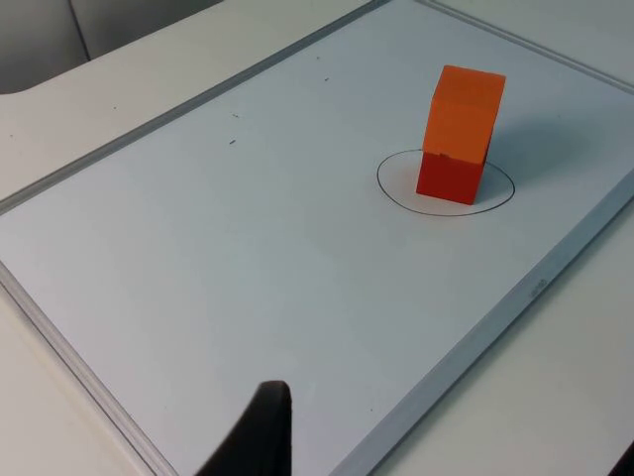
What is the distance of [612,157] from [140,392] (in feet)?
1.509

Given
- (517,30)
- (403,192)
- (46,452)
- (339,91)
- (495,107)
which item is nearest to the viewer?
(46,452)

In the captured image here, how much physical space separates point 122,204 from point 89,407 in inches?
7.69

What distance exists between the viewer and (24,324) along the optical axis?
46.5cm

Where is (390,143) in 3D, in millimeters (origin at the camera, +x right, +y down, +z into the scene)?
(68, -102, 588)

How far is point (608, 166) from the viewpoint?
0.561 meters

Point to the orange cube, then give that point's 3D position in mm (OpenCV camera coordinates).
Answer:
(465, 111), at (109, -104, 461)

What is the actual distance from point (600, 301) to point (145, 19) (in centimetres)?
65.2

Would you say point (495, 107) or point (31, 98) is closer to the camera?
point (495, 107)

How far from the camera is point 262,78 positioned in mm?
668

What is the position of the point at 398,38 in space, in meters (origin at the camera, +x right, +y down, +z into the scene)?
(0.091, -0.246, 0.713)

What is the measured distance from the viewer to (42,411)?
41.9cm

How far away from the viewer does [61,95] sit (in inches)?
26.36

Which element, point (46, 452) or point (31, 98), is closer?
point (46, 452)

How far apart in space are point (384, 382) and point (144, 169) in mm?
311

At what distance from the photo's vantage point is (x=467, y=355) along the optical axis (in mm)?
436

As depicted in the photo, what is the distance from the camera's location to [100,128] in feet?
2.059

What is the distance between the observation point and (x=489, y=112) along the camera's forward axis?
45.5 centimetres
